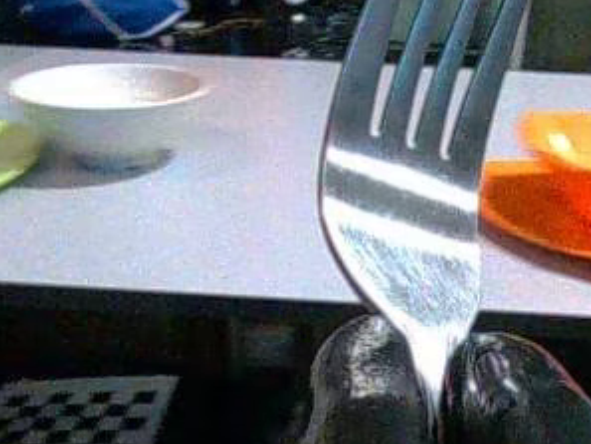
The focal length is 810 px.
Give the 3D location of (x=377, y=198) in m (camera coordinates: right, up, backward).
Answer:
(0.012, 0.003, -0.114)

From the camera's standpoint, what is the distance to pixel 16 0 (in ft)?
3.904

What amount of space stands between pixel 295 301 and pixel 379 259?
0.336 metres

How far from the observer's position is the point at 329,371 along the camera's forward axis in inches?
3.23

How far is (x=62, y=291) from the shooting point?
0.465 meters

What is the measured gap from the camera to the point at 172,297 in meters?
0.457

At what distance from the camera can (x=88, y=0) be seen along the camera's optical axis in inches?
46.43

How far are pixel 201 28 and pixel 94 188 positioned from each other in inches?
28.99

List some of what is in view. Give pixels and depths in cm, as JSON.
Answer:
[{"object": "fork", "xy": [414, 172], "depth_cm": 12.0}]

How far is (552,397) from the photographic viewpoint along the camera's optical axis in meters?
0.074

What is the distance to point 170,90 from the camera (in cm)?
69.4

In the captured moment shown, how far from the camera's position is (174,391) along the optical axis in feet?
3.695

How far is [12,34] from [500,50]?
1184mm

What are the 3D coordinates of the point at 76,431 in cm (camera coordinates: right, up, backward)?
(-28.1, -27.2, -105.9)

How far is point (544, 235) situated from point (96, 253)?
0.282 meters
